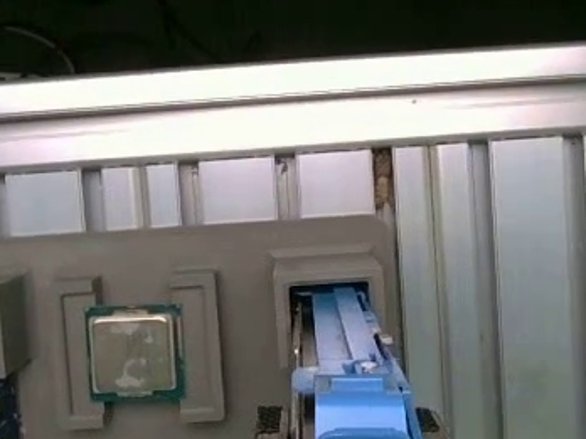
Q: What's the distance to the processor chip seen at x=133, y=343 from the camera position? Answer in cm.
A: Looks like 25.4 centimetres.
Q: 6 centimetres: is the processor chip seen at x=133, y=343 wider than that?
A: No
